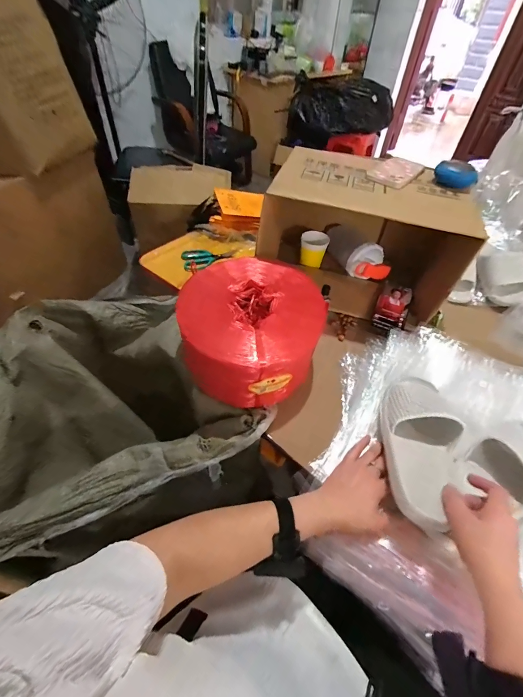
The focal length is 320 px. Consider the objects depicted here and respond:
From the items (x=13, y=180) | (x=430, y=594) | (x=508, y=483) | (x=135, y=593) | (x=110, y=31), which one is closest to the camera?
(x=135, y=593)

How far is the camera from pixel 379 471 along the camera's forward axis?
47.3cm

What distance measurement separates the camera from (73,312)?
2.194ft

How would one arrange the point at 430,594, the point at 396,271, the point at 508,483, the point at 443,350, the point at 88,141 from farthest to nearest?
the point at 88,141, the point at 396,271, the point at 443,350, the point at 508,483, the point at 430,594

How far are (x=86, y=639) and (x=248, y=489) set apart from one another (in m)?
0.337

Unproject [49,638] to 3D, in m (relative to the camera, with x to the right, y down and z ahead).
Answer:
(-0.141, 0.192, 0.210)

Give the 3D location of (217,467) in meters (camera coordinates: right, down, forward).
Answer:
(-0.071, 0.192, 0.512)

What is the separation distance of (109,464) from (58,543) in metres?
0.121

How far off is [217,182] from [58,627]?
1801 mm

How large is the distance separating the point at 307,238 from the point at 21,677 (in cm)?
81.8

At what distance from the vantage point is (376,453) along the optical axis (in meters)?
0.491

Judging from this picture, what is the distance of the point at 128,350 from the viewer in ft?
2.410

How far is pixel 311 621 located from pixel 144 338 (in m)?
0.624

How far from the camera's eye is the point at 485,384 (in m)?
0.589

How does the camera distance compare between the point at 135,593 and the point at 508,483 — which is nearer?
the point at 135,593

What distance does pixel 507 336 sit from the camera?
767 millimetres

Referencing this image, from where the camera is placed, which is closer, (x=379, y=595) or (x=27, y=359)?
(x=379, y=595)

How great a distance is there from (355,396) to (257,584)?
0.345m

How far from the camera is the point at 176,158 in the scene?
78.79 inches

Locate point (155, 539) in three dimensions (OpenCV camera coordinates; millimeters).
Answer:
(-123, 223, 368)

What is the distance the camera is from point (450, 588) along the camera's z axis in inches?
16.09

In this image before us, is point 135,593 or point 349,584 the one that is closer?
point 135,593

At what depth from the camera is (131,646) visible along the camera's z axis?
0.828 feet
